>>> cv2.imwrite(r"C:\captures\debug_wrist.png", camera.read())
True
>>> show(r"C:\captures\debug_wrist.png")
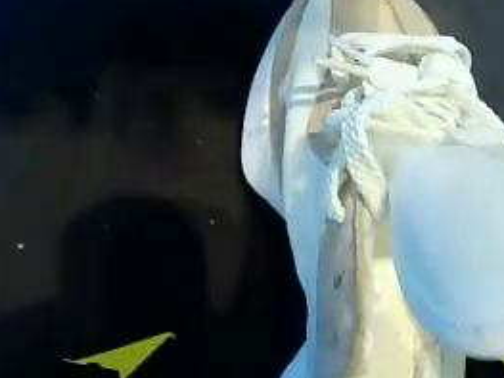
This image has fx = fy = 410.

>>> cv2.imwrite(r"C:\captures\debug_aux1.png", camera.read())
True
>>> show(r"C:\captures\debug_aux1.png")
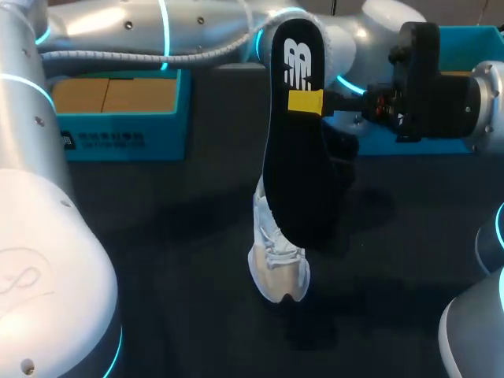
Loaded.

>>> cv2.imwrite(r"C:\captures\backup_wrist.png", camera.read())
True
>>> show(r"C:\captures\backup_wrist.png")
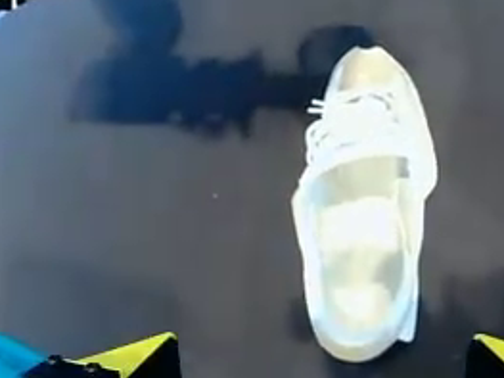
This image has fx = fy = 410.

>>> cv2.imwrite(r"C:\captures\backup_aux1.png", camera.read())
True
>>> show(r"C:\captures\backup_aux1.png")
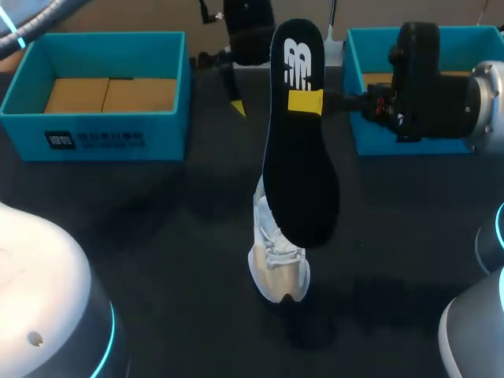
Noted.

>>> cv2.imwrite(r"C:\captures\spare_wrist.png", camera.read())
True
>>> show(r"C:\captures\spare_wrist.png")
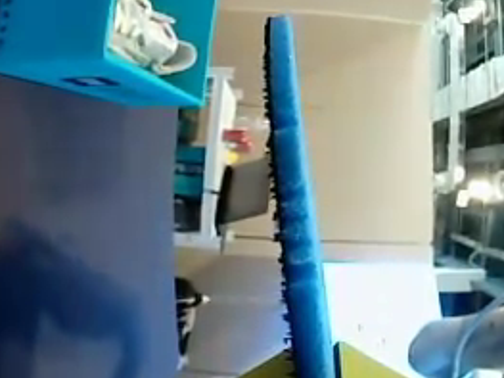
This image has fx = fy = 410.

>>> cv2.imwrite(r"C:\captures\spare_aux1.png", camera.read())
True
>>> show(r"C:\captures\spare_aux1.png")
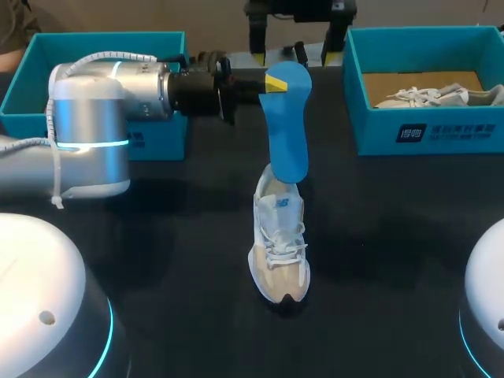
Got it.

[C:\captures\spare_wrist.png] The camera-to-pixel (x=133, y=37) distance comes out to 447 mm.
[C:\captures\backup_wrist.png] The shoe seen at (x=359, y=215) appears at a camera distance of 289 mm.
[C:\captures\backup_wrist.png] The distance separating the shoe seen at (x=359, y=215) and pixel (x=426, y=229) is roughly 111 mm.
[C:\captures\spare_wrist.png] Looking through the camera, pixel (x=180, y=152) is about 1826 mm away.
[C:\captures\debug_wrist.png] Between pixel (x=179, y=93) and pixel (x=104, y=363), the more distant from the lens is pixel (x=179, y=93).
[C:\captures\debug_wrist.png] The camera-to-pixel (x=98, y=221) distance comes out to 189 mm.
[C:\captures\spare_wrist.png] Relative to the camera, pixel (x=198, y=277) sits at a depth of 2278 mm.
